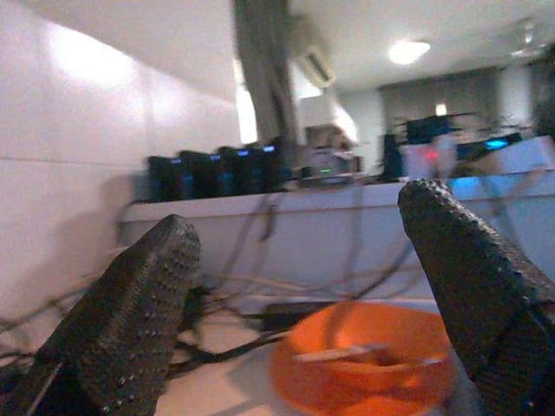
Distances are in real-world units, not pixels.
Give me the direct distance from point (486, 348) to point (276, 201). The real-world distance between point (486, 348) and point (276, 201) is approximately 0.575 meters.
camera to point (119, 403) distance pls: Seen from the camera, point (119, 403) lies at a depth of 0.061 meters.
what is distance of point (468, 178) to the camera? The estimated depth of point (468, 178) from the camera is 0.524 meters.
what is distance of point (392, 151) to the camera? Point (392, 151) sits 0.631 meters from the camera.
